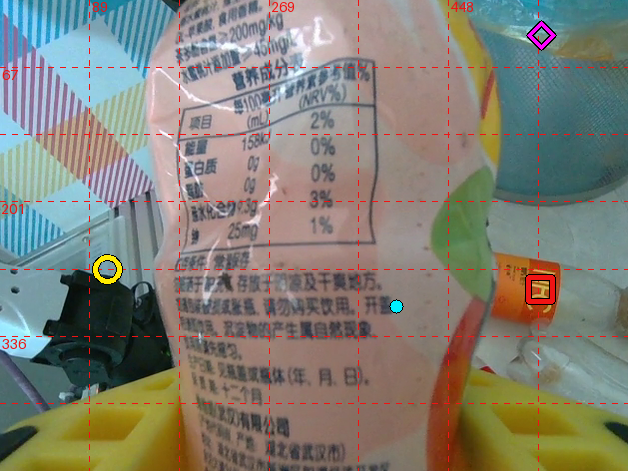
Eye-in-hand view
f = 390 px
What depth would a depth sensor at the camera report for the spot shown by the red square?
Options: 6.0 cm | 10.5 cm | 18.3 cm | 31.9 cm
31.9 cm
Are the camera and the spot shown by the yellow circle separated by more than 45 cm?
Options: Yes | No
Yes
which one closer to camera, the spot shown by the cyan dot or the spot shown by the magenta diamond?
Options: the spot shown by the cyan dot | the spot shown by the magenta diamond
the spot shown by the cyan dot
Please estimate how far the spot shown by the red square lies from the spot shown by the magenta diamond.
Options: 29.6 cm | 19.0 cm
19.0 cm
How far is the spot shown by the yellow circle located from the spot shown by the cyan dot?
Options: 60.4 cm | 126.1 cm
60.4 cm
